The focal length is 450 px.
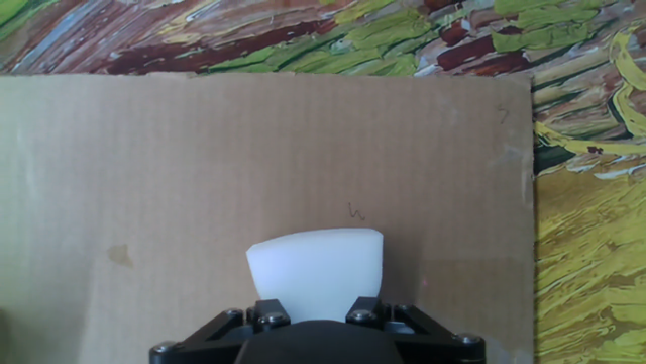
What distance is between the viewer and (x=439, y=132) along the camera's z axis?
0.269 meters

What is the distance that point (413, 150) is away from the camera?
0.879ft

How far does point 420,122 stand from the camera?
0.881 feet

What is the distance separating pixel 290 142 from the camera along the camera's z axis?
10.52 inches

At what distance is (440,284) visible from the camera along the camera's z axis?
266 millimetres

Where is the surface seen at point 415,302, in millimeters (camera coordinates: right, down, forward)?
(52, 72, 264)

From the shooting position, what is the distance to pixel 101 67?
0.271m

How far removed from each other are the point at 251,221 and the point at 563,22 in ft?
0.721

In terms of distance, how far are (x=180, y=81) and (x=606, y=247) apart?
0.884ft

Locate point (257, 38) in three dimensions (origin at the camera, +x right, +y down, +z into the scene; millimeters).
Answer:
(-41, -83, 272)

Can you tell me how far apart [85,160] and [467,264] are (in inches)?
9.06

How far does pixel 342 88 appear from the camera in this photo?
0.269 metres

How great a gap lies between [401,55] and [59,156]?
8.22 inches

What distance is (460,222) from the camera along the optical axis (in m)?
0.267

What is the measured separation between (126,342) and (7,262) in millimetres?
83

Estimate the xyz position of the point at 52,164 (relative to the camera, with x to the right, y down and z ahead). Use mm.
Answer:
(-158, -8, 265)

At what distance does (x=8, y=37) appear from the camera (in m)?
0.271

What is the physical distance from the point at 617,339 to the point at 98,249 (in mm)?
308
